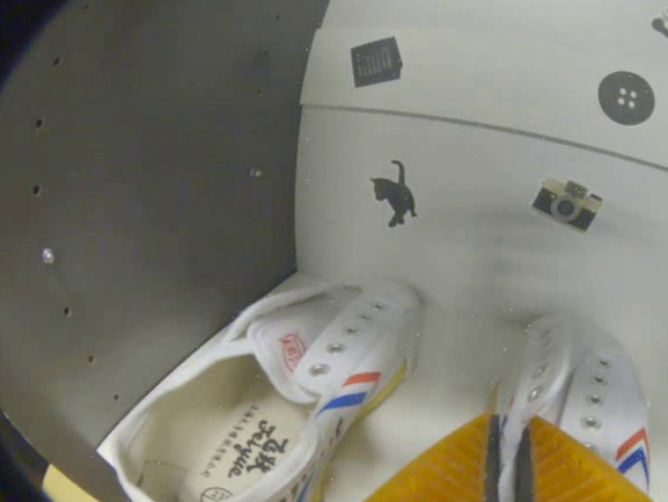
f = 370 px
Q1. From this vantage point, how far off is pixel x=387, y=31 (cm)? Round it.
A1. It's about 24 cm away.

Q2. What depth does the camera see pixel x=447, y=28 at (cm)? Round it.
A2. Roughly 22 cm from the viewpoint.

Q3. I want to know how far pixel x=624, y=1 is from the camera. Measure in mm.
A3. Around 143 mm.

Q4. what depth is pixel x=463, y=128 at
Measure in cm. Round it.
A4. I'd say 24 cm.

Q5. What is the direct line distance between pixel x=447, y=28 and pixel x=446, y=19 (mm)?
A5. Roughly 10 mm in a straight line.

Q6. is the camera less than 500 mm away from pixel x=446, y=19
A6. yes

